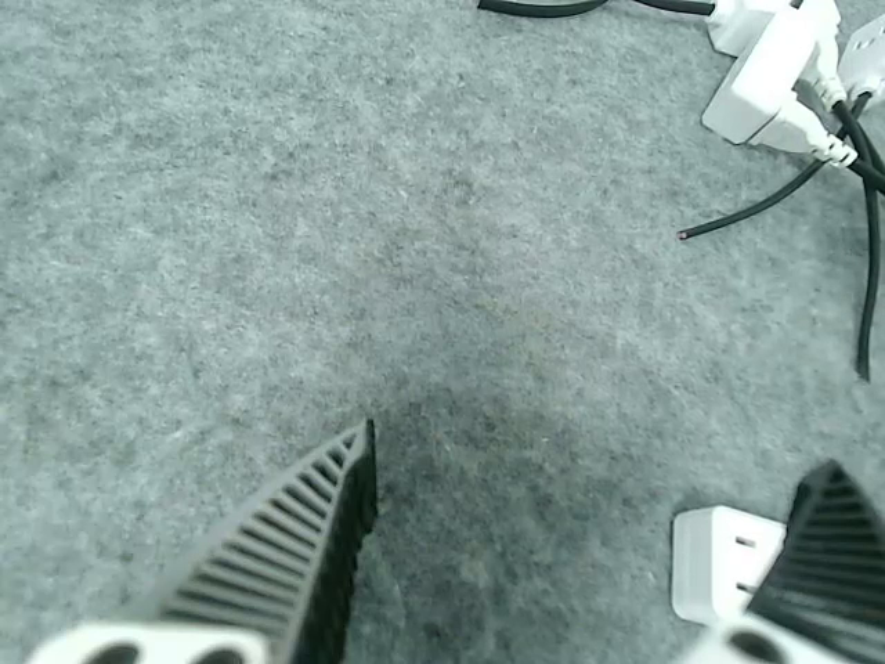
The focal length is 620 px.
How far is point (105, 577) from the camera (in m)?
0.14
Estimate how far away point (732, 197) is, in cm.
25.4
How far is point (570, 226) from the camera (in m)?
0.22
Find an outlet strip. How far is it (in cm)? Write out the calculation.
Location: (726, 560)
Endpoints: (700, 623), (734, 508)
Apparent span = sqrt((734 - 700)^2 + (623 - 508)^2) = 120 px
Physical span ≈ 3.1 cm
Depth = focal length * physical span / apparent span = 620 * 3.1 / 120 = 16.0 cm
